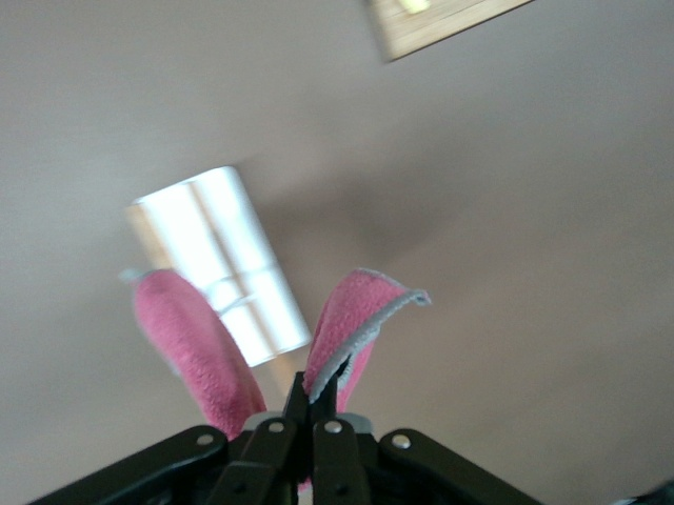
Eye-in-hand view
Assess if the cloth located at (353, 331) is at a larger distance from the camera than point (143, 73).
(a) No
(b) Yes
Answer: a
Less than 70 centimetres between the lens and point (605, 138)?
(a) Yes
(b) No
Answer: a
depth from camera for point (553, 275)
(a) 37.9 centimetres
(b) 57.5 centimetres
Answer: b
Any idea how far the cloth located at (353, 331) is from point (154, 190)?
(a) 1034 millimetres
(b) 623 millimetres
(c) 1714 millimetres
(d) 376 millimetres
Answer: d
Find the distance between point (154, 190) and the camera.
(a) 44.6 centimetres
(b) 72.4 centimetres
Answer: a
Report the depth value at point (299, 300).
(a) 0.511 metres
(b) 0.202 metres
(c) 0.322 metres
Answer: a
